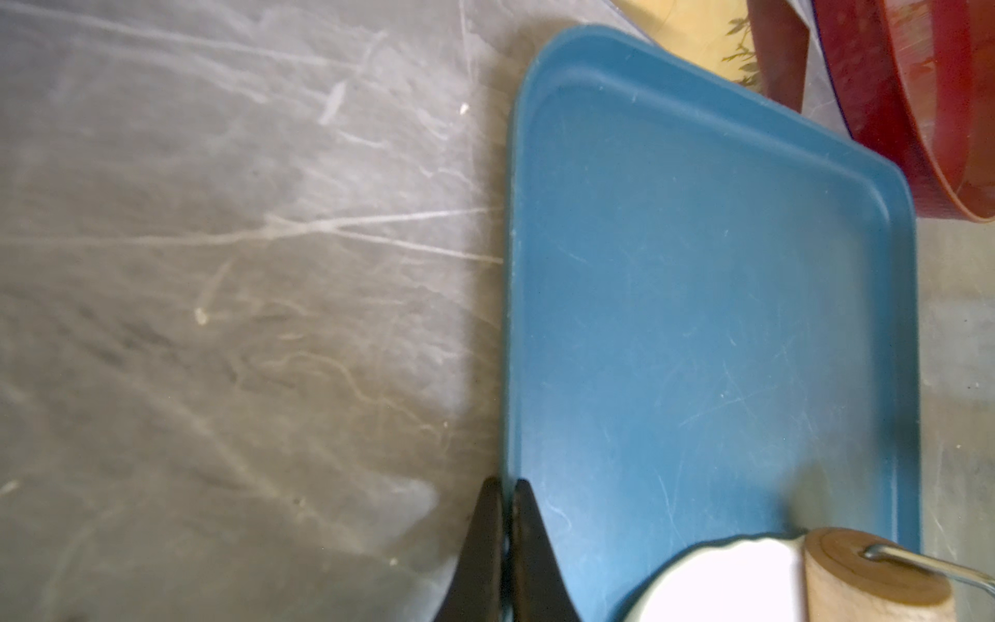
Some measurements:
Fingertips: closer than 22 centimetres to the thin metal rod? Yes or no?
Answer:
yes
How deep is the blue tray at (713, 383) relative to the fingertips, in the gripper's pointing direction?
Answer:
Approx. 4.5 centimetres.
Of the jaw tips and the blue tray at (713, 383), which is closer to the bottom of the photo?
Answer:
The jaw tips.
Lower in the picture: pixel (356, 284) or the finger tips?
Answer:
The finger tips.
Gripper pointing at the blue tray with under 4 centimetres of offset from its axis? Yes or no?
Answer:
no
